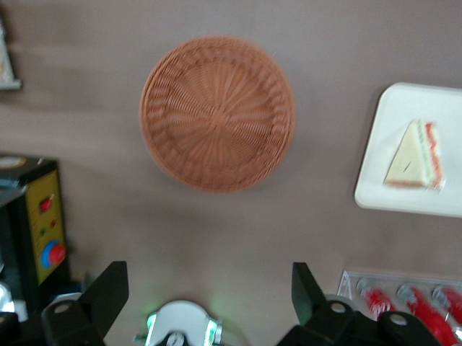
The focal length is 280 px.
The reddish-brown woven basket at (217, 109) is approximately 29 centimetres in width.
